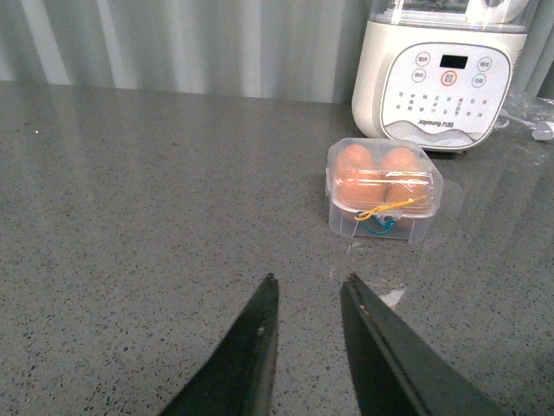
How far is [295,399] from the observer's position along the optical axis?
0.638 feet

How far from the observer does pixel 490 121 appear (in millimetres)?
456

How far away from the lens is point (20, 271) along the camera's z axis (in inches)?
10.59

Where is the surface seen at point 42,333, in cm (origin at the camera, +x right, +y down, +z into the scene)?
(-15.2, 7.8, 22.3)

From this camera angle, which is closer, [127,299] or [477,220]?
[127,299]

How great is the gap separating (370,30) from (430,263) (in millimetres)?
344

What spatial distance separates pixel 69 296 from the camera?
24.9 centimetres

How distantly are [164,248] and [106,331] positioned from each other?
90mm

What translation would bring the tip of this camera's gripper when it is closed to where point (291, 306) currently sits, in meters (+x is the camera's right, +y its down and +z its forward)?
(0.002, 0.046, 0.150)

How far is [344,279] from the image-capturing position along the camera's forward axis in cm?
27.9

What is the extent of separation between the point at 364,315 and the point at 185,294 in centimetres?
20.2

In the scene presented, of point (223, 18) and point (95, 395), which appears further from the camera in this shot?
point (223, 18)

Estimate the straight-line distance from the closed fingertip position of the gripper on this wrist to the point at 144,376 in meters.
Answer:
0.152

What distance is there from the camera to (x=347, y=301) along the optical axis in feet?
0.300

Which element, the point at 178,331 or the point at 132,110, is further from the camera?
the point at 132,110

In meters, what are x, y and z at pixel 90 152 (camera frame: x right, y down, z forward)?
(-0.253, -0.082, 0.466)

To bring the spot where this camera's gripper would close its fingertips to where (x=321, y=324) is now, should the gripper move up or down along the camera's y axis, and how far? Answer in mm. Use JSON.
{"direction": "down", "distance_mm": 55}

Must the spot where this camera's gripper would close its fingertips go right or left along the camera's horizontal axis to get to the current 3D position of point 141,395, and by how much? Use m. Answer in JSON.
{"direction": "left", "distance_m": 0.085}

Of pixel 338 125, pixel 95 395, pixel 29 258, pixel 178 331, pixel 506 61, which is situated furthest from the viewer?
pixel 338 125

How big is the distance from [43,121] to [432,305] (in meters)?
0.626

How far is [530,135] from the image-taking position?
2.039ft

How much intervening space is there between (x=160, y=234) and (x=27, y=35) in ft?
2.313

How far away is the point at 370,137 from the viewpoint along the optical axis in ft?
1.730

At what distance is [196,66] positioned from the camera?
0.730 m

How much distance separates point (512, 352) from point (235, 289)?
19.5 cm

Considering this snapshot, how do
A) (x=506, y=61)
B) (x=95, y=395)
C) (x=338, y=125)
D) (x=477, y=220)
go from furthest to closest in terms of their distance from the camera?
(x=338, y=125)
(x=506, y=61)
(x=477, y=220)
(x=95, y=395)

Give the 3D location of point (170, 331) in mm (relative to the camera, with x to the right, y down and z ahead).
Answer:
(-71, 78, 229)
